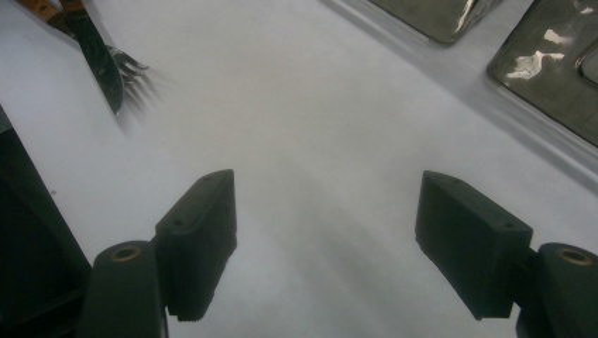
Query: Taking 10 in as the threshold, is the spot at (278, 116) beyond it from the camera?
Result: no
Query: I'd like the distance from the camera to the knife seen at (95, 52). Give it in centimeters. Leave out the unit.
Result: 19.7
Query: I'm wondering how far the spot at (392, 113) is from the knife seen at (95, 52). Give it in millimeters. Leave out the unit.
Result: 193
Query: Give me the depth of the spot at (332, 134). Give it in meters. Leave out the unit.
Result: 0.180
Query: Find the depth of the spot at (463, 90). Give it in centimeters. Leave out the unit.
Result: 18.9
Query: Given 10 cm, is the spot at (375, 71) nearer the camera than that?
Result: no
